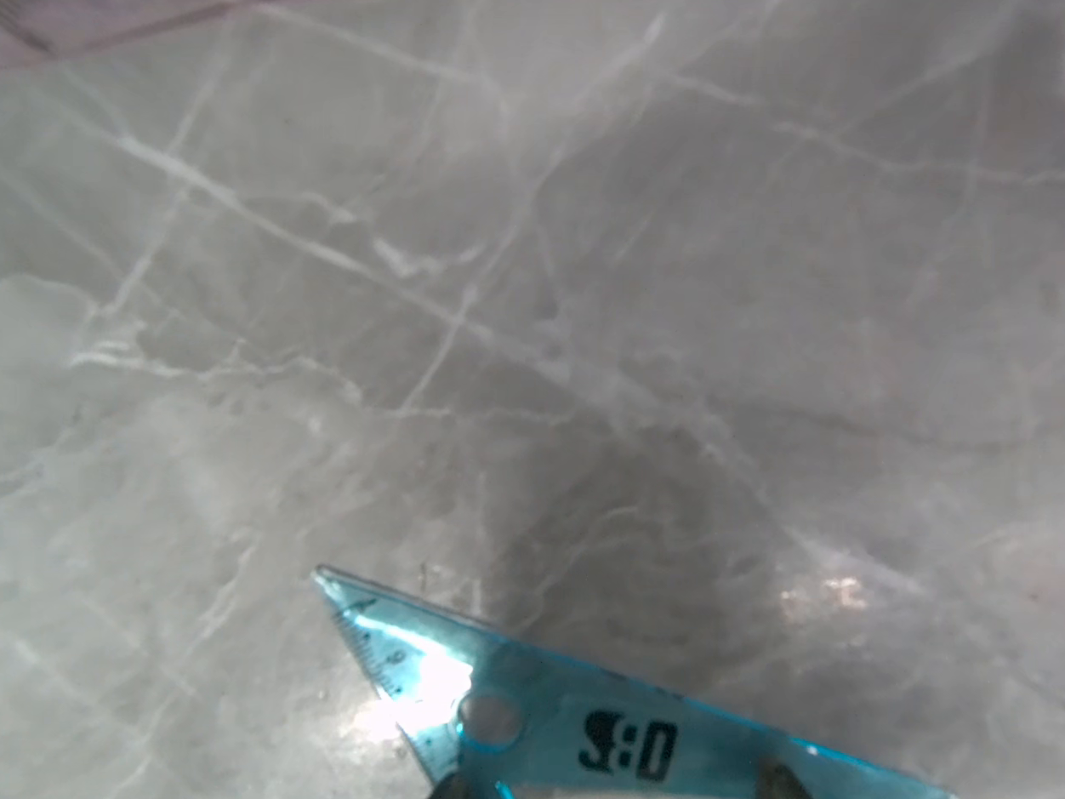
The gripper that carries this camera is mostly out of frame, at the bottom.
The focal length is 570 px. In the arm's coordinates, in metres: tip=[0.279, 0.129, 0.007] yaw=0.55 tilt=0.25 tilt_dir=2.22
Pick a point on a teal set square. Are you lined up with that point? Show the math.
Teal set square: at (624, 735)
Where the gripper would land: (604, 791)
Offset right in the image ≈ 0.004 m
Offset up in the image ≈ 0.010 m
Image right, in the arm's axes = (cos(yaw), sin(yaw)) = (cos(0.55), sin(0.55)) = (0.853, 0.523)
Image up, in the arm's axes = (-sin(yaw), cos(yaw)) = (-0.523, 0.853)
Move = offset right × image right + offset up × image up = 0.004 × (0.853, 0.523) + 0.010 × (-0.523, 0.853) = (-0.002, 0.011) m
Target = tip + move = (0.279, 0.129) + (-0.002, 0.011) = (0.277, 0.140) m
Distance to move = √((-0.002)² + 0.011²) = 0.011 m
Lined up (within 0.02 m)? 0.011 < 0.02, so yes
